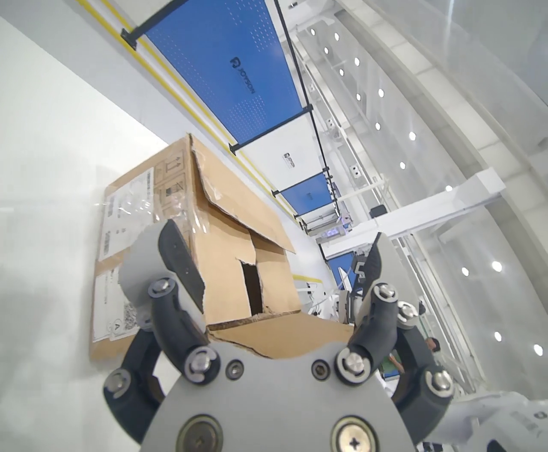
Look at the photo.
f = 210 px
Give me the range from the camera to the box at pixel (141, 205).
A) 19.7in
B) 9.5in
B) 9.5in

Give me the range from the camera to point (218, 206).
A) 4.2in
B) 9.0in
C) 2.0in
B) 9.0in

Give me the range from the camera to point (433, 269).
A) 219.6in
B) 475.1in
A) 219.6in

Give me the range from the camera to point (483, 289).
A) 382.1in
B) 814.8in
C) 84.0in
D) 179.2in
D) 179.2in

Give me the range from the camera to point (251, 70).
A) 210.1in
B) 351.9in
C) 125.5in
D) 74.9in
D) 74.9in

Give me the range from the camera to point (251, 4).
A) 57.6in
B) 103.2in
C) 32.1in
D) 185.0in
A) 57.6in

